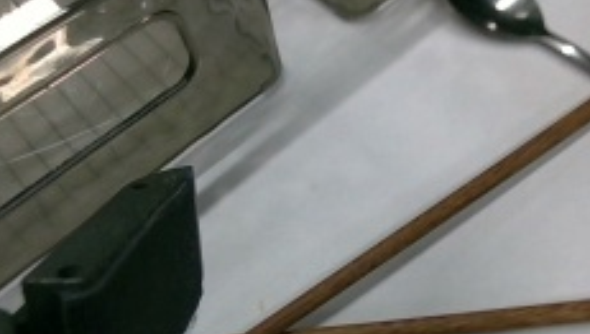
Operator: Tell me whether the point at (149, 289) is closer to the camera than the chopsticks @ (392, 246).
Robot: yes
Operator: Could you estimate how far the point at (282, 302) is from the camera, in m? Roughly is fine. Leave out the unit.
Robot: 0.18
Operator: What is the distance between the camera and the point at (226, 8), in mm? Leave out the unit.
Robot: 177
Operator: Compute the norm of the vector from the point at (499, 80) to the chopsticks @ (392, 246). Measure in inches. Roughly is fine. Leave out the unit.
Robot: 3
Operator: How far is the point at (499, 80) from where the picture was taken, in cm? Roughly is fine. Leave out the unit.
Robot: 21
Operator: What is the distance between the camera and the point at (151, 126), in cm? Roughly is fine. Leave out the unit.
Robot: 19
